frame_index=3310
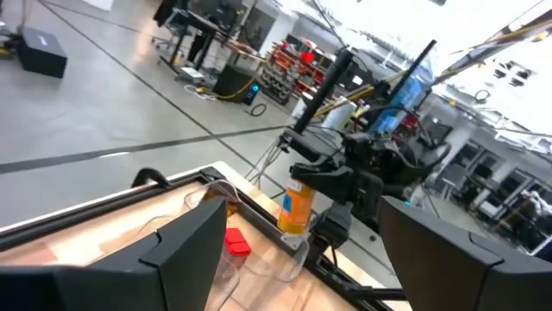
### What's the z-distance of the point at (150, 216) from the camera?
Looking through the camera, the point at (150, 216) is about 0.58 m away.

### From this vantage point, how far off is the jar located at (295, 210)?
From where the picture was taken, the jar located at (295, 210) is about 0.46 m away.

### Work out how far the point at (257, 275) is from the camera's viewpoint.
Seen from the camera, the point at (257, 275) lies at a depth of 0.60 m.

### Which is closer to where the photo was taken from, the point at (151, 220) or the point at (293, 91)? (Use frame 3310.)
Checking the point at (151, 220) against the point at (293, 91), the one with less depth is the point at (151, 220).

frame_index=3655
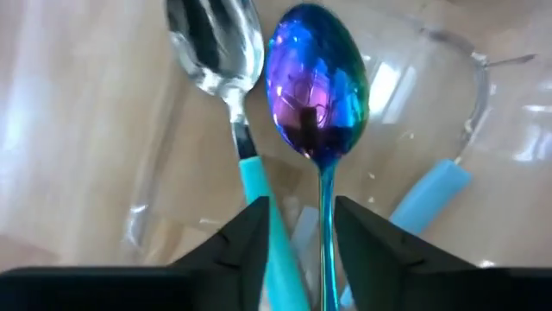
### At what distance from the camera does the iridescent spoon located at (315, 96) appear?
In camera coordinates, the iridescent spoon located at (315, 96) has a depth of 0.11 m.

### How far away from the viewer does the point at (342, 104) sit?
The point at (342, 104) has a depth from the camera of 0.11 m.

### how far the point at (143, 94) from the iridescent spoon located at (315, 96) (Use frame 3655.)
distance from the point at (143, 94) to the iridescent spoon located at (315, 96) is roughly 0.09 m

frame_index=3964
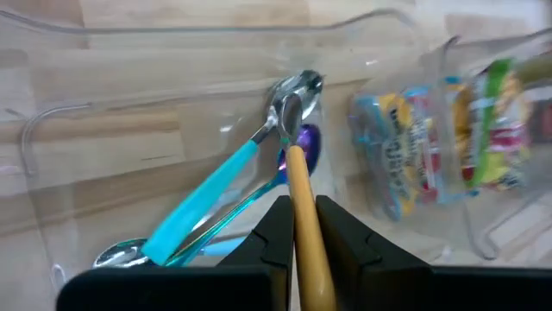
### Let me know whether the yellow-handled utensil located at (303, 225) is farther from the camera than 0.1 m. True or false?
false

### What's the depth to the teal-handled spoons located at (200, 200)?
In camera coordinates, the teal-handled spoons located at (200, 200) have a depth of 0.20 m.

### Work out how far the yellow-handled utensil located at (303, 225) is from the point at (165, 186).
distance from the yellow-handled utensil located at (303, 225) to the point at (165, 186) is roughly 0.15 m

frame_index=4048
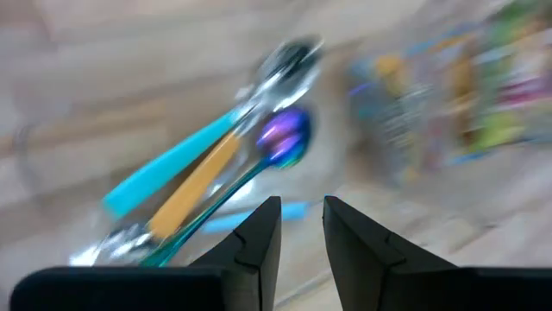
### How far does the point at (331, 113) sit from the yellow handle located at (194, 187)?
The direct distance between the yellow handle located at (194, 187) and the point at (331, 113) works out to 0.14 m.

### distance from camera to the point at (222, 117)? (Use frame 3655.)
The photo places the point at (222, 117) at a depth of 0.14 m.

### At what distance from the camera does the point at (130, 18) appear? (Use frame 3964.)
Measured from the camera, the point at (130, 18) is 0.20 m away.

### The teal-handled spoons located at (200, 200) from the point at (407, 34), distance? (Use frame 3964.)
As the crow flies, the teal-handled spoons located at (200, 200) to the point at (407, 34) is 0.30 m.

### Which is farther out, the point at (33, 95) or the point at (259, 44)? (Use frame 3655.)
Given the point at (33, 95) and the point at (259, 44), the farther one from the lens is the point at (33, 95).

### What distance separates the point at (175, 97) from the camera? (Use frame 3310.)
The depth of the point at (175, 97) is 3.85 m.

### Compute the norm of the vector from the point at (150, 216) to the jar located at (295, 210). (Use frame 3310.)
The real-world distance between the point at (150, 216) and the jar located at (295, 210) is approximately 0.32 m.

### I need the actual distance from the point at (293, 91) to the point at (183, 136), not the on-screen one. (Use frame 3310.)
distance from the point at (293, 91) to the point at (183, 136) is roughly 2.91 m

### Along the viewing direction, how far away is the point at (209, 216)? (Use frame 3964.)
Along the camera's viewing axis, the point at (209, 216) is 0.22 m out.

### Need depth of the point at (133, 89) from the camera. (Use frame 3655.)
The point at (133, 89) is at a depth of 0.14 m.

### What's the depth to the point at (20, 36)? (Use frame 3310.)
The point at (20, 36) lies at roughly 2.59 m from the camera.

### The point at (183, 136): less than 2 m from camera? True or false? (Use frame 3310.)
false

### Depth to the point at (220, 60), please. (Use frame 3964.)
Looking through the camera, the point at (220, 60) is about 0.23 m away.

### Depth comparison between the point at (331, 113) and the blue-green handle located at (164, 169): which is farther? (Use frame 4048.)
Seen from the camera, of the point at (331, 113) and the blue-green handle located at (164, 169) the further one is the point at (331, 113).

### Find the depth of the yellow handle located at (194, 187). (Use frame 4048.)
In camera coordinates, the yellow handle located at (194, 187) has a depth of 0.21 m.

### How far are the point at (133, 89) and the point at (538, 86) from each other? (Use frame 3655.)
The straight-line distance between the point at (133, 89) and the point at (538, 86) is 0.19 m.

